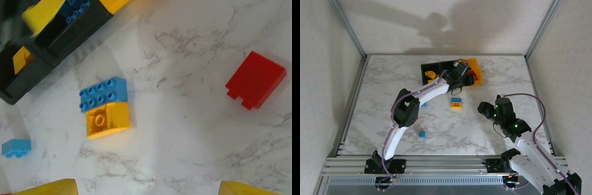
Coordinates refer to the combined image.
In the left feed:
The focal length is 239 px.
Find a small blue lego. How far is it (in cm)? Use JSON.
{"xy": [16, 148], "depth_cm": 36.9}
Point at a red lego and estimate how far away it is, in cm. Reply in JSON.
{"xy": [254, 79], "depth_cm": 19.7}
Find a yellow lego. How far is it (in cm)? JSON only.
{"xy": [109, 119], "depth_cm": 27.0}
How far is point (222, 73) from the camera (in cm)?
22.9
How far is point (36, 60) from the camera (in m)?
0.34
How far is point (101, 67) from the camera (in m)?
0.33
